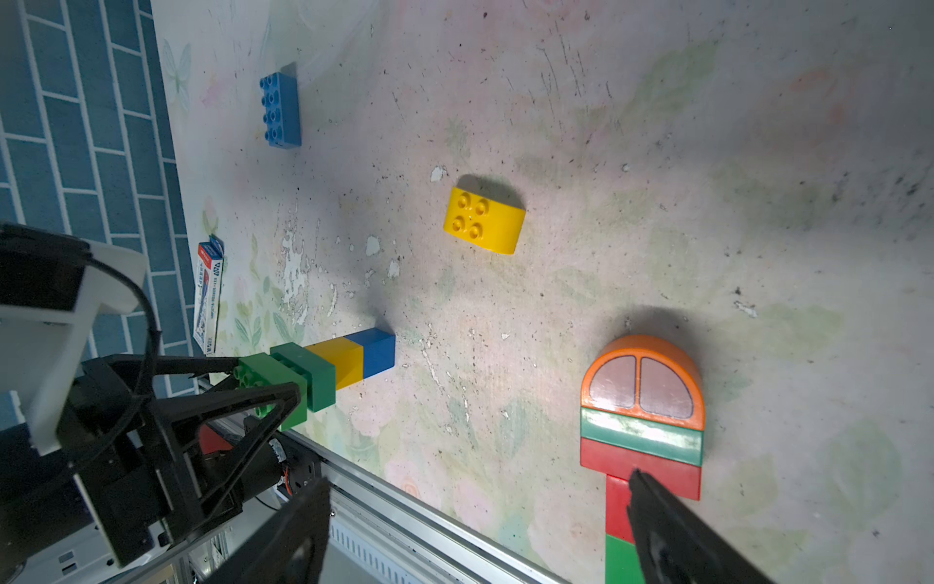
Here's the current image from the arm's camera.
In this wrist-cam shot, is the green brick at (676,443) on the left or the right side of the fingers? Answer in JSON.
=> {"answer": "right"}
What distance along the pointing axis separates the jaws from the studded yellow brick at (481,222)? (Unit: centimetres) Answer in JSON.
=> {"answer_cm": 17.1}
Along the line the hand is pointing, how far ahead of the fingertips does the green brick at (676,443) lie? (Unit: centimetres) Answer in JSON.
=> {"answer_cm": 6.2}
